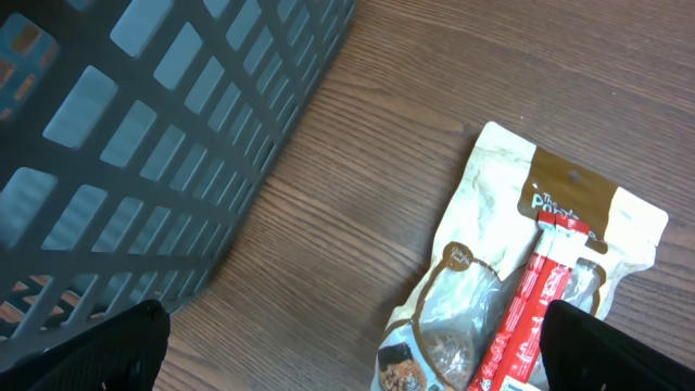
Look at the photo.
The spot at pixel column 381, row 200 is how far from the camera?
30.7 cm
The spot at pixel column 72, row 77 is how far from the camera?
10.1 cm
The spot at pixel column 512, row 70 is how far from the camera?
32.0 cm
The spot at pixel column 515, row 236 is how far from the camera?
27.0 cm
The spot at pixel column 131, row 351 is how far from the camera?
7.9 cm
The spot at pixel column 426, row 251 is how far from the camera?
29.3 cm
